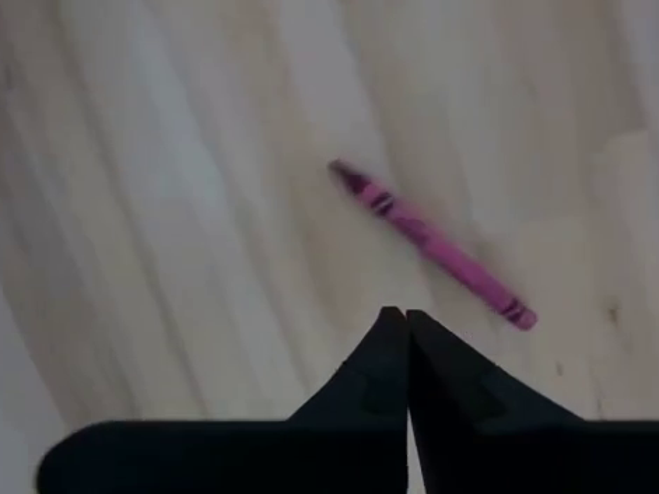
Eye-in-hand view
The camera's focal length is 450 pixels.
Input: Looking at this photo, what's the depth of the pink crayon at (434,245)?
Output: Roughly 16.2 centimetres
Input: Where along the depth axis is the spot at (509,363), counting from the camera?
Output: Roughly 17.1 centimetres
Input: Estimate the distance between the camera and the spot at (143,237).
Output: Roughly 16.7 centimetres
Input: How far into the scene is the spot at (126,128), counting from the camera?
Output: Roughly 16.2 centimetres
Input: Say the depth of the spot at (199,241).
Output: Roughly 16.7 centimetres
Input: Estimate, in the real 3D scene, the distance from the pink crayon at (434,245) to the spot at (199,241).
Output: Roughly 8.5 centimetres
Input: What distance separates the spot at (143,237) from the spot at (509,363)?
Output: Roughly 14.5 centimetres
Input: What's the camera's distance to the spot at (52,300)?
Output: Roughly 17.1 centimetres
